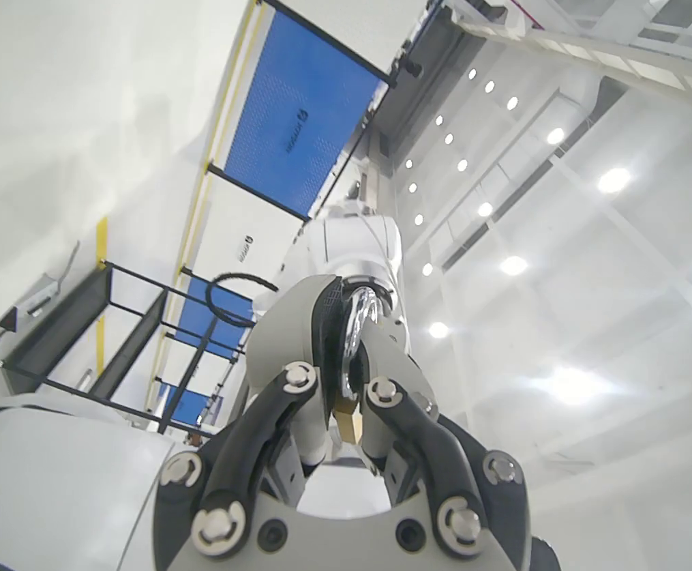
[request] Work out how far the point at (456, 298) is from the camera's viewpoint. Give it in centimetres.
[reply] About 1017.6 cm.
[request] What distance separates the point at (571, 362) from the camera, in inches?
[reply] Maybe 286.9 in.
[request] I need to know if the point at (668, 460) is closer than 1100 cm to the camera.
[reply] yes
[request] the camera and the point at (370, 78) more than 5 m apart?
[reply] no
